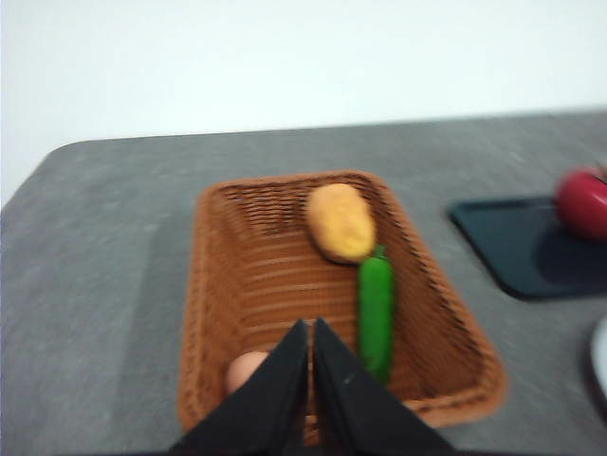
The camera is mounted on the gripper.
(1) Hey, how wide's the orange-yellow fruit (centimeters)? Just the number.
Solution: 6.1
(2) Pick the farther one: the tomato or the green vegetable.
Solution: tomato
(3) What's the as-the-crow-flies distance from the tomato near [585, 201] to the wicker basket near [238, 286] (centimeters)? Just the number.
Solution: 35.7
